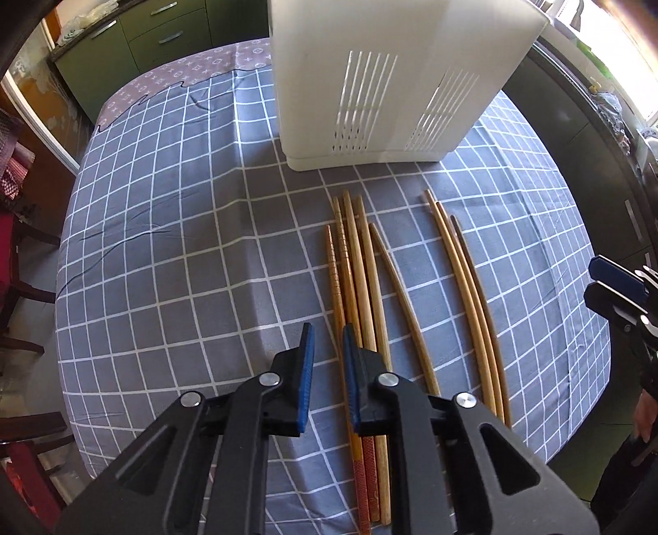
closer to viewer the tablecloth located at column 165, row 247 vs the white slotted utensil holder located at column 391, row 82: white slotted utensil holder
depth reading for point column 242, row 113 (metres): 0.183
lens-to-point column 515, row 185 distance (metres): 0.192
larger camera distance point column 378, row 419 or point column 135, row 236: point column 135, row 236
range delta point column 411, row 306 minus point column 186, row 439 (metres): 0.100
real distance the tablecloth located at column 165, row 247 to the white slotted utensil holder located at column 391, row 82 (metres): 0.170
